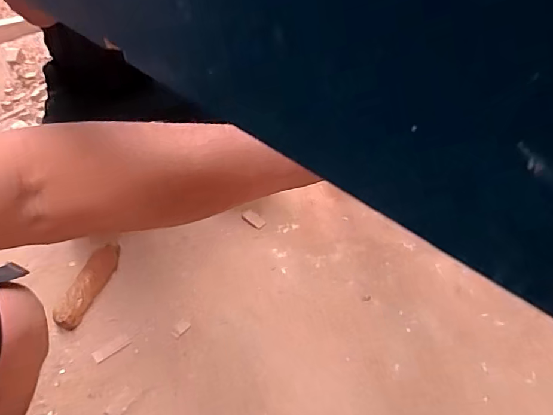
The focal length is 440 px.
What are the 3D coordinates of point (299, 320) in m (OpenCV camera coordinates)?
(0.051, 0.247, 0.961)

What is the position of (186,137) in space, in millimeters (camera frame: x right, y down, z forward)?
(-68, -53, 335)

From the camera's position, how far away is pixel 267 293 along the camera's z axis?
1.020m

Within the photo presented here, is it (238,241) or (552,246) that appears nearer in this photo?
(552,246)

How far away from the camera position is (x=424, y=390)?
84.0 cm

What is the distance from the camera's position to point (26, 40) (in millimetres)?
2152

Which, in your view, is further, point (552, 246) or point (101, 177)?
point (101, 177)

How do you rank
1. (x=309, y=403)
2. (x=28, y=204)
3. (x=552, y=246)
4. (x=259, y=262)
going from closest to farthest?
1. (x=552, y=246)
2. (x=28, y=204)
3. (x=309, y=403)
4. (x=259, y=262)

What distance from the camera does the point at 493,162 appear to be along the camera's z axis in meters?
0.076

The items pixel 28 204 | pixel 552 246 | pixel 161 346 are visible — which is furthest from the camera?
pixel 161 346

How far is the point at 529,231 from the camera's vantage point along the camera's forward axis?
0.077 m

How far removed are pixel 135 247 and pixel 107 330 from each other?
0.712ft

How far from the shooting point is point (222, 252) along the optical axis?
1.101m

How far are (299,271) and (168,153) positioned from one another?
77.6 centimetres

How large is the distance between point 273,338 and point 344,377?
6.56 inches

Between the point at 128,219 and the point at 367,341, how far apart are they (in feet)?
2.337

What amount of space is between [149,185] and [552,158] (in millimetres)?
289

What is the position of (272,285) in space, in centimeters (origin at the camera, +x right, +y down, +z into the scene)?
(-0.9, 18.3, 103.6)

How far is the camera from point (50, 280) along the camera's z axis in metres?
1.073

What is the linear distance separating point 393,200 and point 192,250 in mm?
1033

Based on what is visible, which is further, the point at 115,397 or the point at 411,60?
the point at 115,397

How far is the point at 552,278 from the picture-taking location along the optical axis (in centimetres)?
7.9

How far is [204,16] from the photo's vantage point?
0.117 metres
